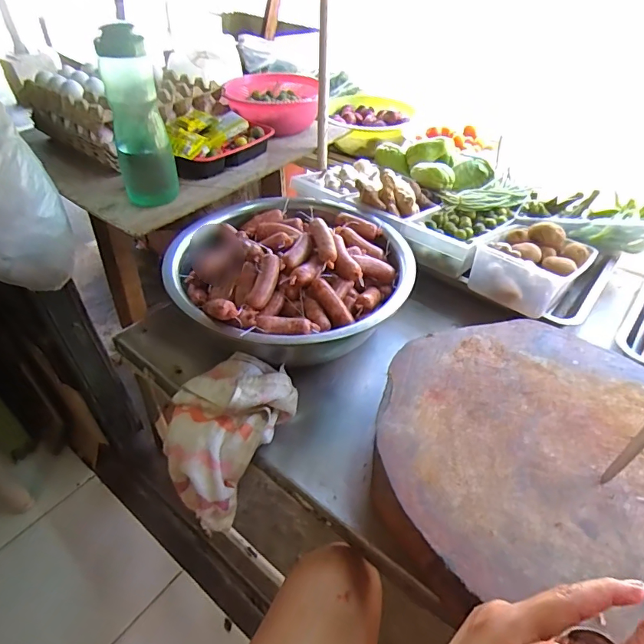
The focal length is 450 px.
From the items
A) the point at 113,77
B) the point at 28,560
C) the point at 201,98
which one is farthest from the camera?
the point at 28,560

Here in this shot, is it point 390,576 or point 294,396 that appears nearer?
point 390,576

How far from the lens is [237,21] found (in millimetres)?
1245

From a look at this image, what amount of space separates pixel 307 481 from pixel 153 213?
0.490 metres

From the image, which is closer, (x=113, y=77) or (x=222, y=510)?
(x=222, y=510)

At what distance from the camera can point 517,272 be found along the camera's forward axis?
0.693 meters

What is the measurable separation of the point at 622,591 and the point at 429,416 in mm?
260

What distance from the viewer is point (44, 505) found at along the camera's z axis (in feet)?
3.831

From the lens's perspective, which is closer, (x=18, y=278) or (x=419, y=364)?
(x=419, y=364)

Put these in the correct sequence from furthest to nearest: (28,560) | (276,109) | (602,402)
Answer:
(28,560), (276,109), (602,402)

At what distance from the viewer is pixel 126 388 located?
1142 mm

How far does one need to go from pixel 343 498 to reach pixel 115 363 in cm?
75.1

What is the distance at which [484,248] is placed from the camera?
2.362 ft

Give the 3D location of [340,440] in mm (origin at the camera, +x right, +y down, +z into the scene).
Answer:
(26, 161, 606)

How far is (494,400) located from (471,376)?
0.133 ft

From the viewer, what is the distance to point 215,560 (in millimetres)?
1108

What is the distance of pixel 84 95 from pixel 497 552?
1003 millimetres

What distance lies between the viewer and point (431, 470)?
0.457 m

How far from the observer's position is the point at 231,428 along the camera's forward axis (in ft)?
1.865

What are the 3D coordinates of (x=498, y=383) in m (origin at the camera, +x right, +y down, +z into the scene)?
(0.219, 0.076, 0.552)

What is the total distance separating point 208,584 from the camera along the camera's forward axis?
3.593ft

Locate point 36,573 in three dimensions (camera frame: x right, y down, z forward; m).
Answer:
(-0.716, 0.630, 1.119)

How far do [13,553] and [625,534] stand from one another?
4.326ft
